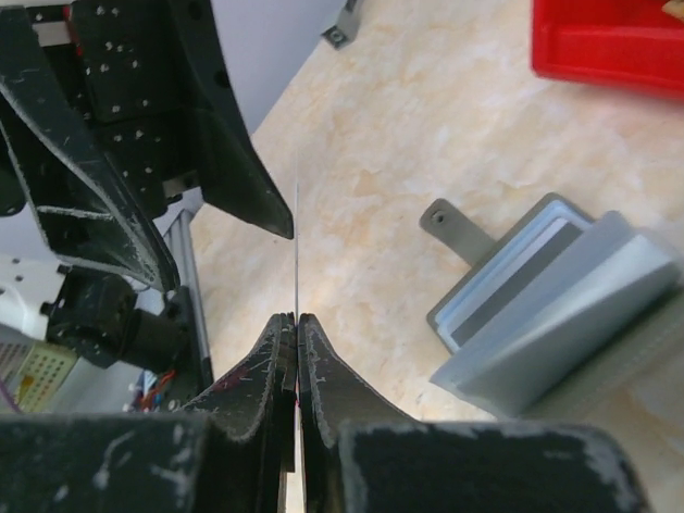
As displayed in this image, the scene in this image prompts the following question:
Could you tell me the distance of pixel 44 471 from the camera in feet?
0.097

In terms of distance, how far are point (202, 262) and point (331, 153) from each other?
24.8cm

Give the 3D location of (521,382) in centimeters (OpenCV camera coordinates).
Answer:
(7.7, 5.4, 20.7)

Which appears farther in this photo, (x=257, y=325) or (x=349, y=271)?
(x=257, y=325)

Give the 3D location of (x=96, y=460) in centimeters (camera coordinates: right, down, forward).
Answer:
(-1.7, 1.4, 3.0)

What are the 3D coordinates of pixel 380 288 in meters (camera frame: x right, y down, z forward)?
(0.027, 0.024, 0.348)

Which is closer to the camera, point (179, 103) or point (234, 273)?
point (179, 103)

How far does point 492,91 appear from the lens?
13.90 inches

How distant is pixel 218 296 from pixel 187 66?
369mm

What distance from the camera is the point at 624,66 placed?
0.238 meters

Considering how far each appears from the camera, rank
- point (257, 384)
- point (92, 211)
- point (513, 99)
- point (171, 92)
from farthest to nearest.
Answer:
point (513, 99) → point (171, 92) → point (92, 211) → point (257, 384)

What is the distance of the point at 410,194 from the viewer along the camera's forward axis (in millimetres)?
370

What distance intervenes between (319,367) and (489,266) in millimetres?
197

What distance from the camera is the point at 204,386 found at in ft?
1.543

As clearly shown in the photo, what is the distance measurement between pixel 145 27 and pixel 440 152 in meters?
0.229

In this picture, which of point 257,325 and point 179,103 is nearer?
point 179,103

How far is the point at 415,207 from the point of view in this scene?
35.8 cm

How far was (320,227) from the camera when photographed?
444mm

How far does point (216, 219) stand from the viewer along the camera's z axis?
0.654 m

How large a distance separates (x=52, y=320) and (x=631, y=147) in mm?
470

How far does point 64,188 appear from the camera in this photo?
7.71 inches

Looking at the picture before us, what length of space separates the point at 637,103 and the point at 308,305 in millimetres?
266

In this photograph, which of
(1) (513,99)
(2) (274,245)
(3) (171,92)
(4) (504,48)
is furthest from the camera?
(2) (274,245)
